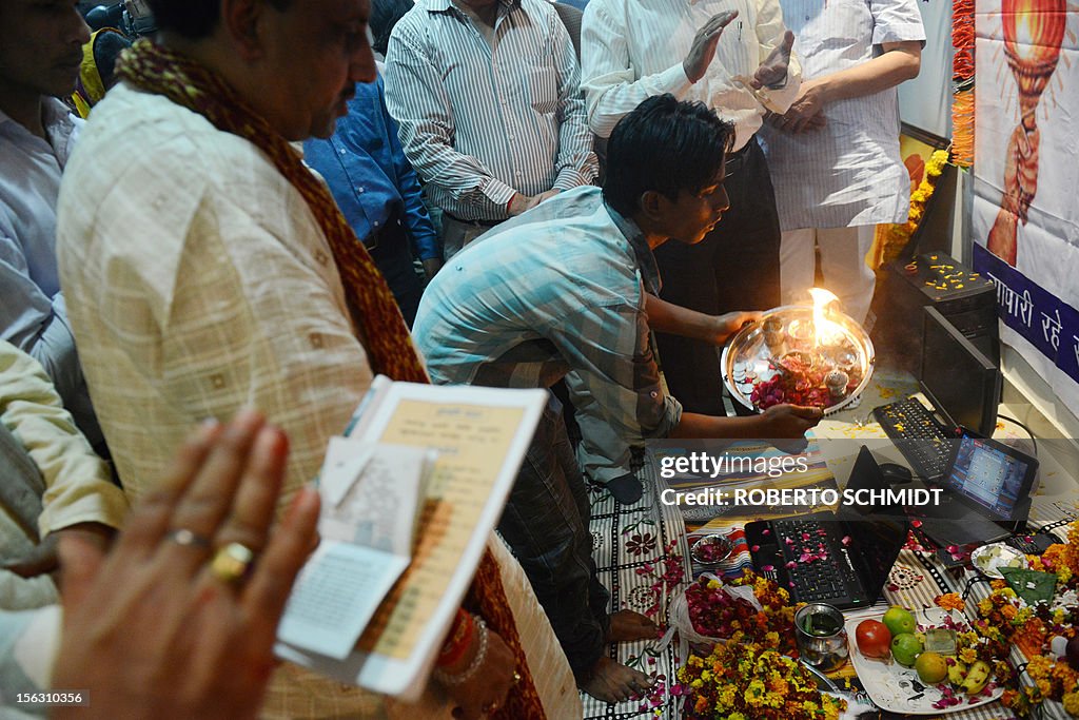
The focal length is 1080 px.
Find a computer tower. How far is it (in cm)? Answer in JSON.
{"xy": [938, 294], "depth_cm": 272.4}
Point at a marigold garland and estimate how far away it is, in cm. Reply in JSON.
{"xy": [914, 217], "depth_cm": 276.8}
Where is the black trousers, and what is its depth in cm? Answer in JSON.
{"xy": [558, 542], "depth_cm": 214.8}
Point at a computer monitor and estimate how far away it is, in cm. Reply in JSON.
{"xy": [957, 376], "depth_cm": 267.3}
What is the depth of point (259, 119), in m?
1.37
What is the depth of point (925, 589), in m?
2.18
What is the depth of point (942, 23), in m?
2.53
